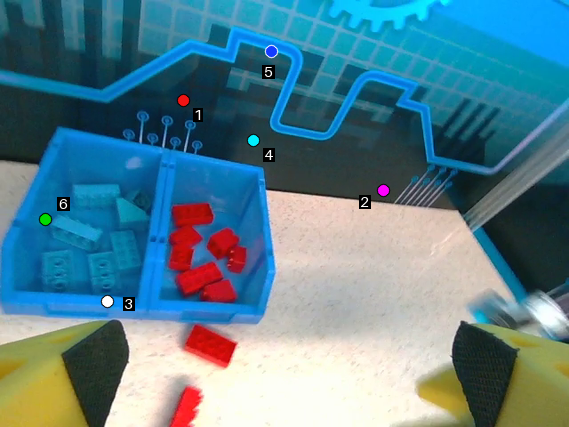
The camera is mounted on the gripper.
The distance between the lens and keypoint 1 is 0.54 m.
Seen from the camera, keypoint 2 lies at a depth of 0.82 m.
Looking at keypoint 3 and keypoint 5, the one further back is keypoint 5.
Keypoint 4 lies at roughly 0.63 m from the camera.
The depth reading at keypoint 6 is 0.45 m.
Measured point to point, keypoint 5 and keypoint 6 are 0.39 m apart.
